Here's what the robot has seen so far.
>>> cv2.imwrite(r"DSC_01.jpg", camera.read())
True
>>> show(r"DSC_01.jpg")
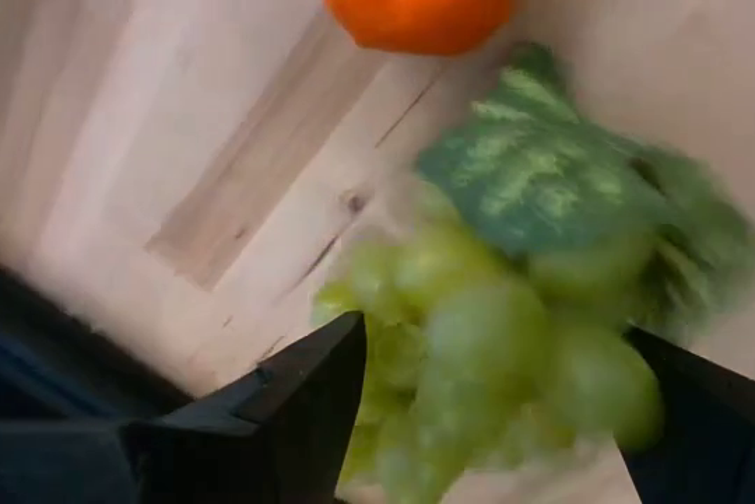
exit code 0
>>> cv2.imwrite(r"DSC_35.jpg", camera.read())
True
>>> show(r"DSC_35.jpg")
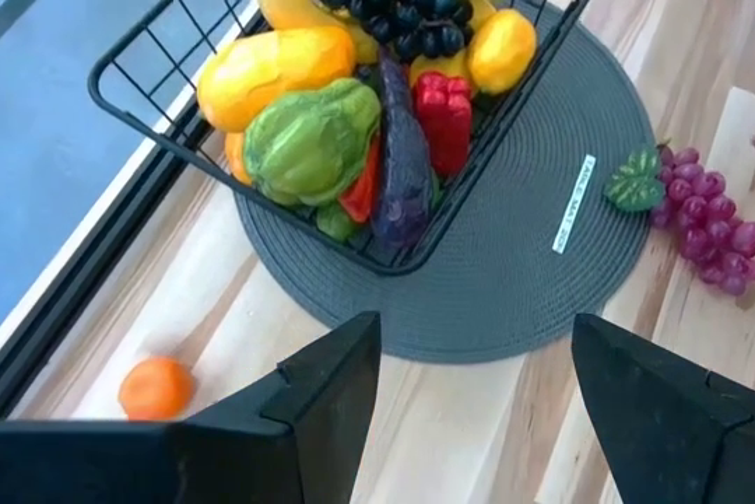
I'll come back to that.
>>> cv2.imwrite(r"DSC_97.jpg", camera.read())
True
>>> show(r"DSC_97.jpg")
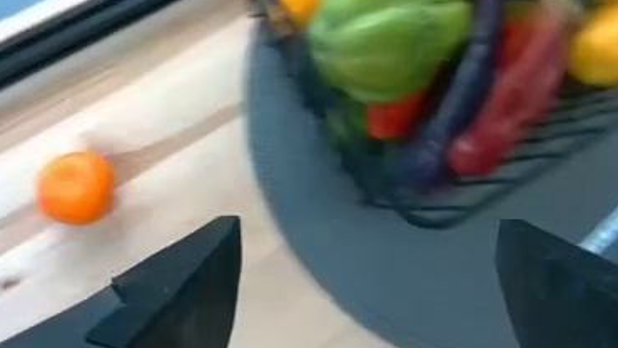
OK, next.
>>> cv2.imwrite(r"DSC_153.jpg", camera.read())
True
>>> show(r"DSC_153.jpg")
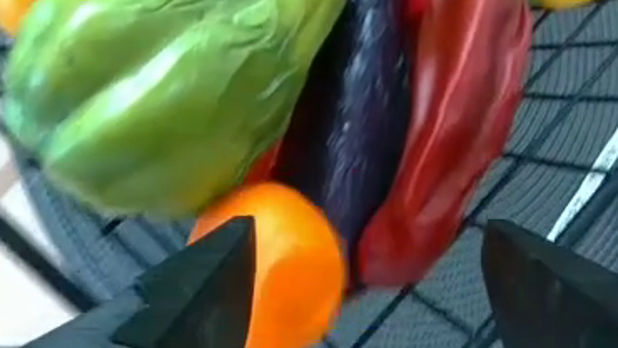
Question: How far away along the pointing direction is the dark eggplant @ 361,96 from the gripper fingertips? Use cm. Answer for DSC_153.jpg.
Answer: 6.5 cm

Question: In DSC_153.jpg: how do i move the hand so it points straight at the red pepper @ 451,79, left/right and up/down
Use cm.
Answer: right by 2.2 cm, up by 2.4 cm

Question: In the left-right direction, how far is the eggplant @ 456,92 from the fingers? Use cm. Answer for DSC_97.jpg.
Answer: right by 5.8 cm

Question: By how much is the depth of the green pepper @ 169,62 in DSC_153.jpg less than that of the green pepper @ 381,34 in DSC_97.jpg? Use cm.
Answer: 14.3 cm

